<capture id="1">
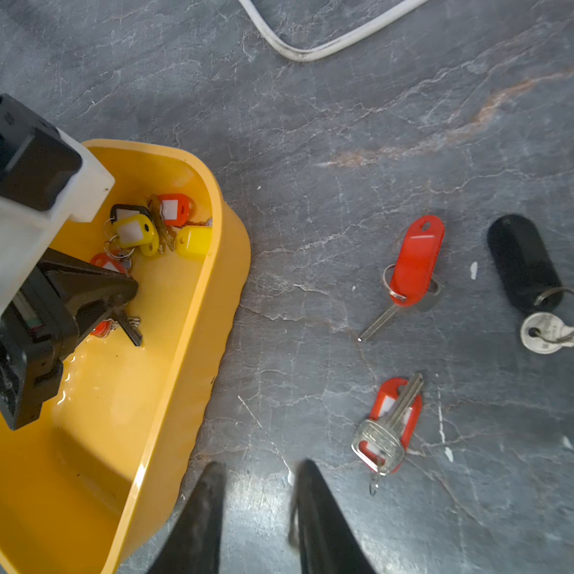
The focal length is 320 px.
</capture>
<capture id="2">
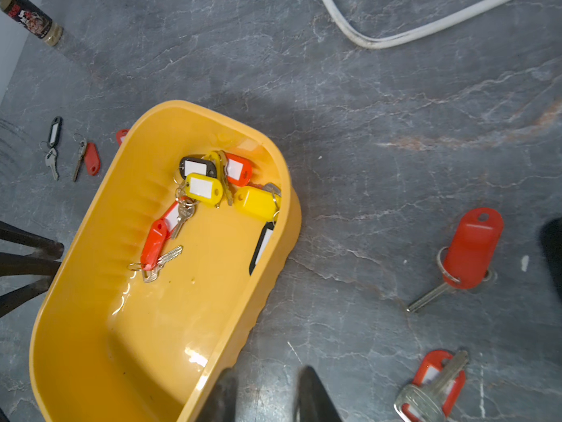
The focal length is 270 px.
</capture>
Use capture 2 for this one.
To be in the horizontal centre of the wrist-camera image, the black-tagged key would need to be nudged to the right.
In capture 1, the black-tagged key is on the right.
